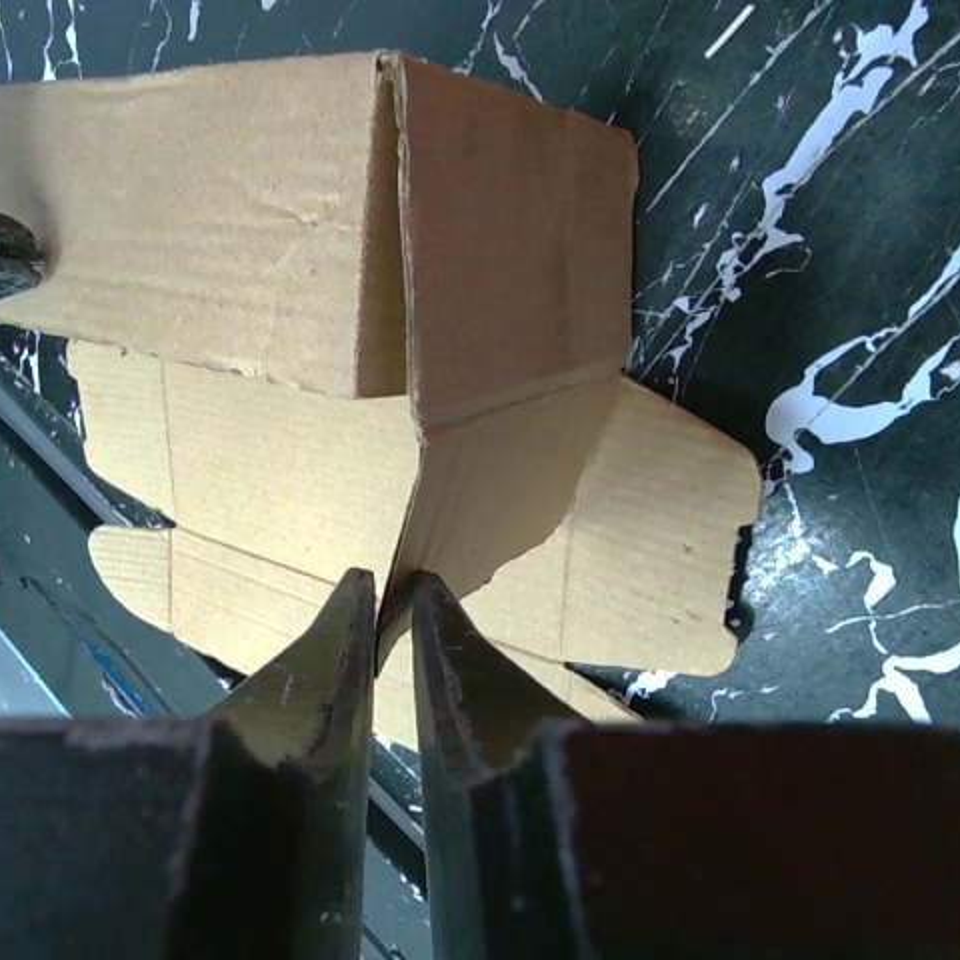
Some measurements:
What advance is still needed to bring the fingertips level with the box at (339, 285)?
0.7in
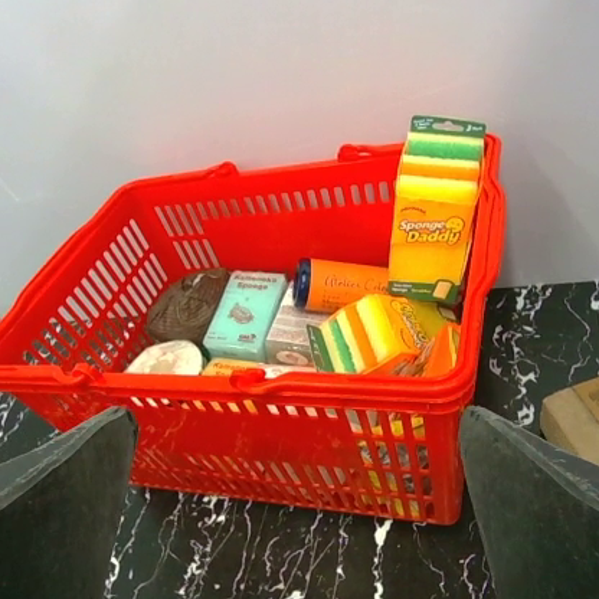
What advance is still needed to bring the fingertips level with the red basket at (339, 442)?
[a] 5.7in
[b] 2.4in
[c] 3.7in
a
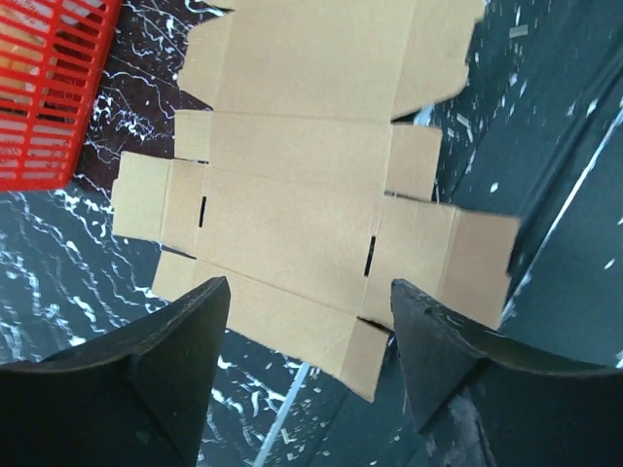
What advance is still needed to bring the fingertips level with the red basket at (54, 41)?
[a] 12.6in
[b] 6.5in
a
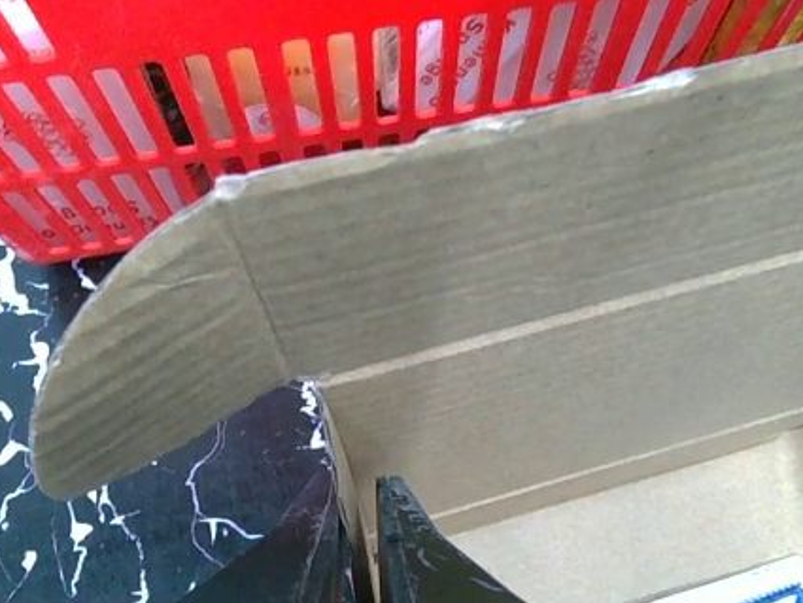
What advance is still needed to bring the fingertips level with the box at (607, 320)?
0.6in
